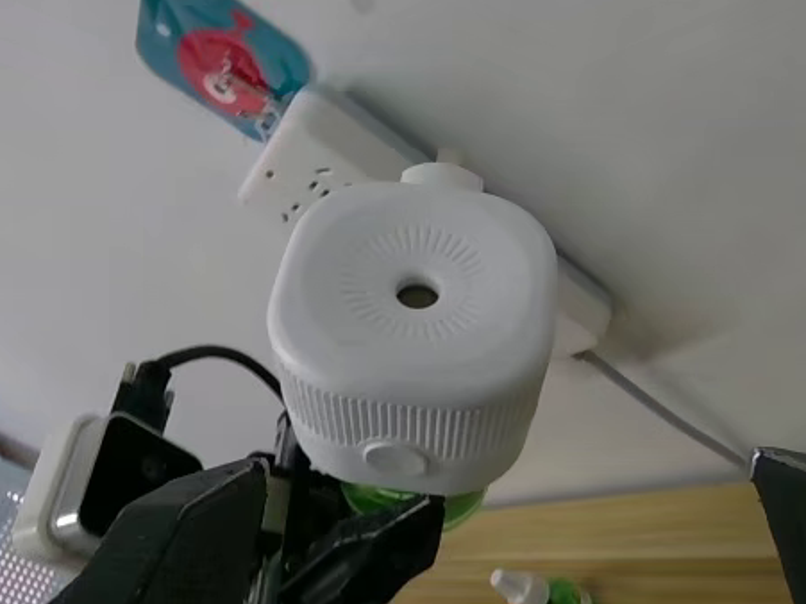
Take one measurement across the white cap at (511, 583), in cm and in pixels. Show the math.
True size ≈ 4.4 cm
Edge pixels: (492, 574), (548, 602)
Apparent size = √((548 - 492)² + (602 - 574)²) = 63 px
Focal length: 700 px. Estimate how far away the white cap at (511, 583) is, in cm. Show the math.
Depth = focal length · true size / apparent size = 700 · 4.4 / 63 = 48.9 cm
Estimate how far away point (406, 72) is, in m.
0.303
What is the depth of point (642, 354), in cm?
41.5
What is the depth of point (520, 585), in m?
0.487
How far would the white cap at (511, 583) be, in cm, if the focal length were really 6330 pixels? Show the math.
Depth = focal length · true size / apparent size = 6330 · 4.4 / 63 = 442.1 cm
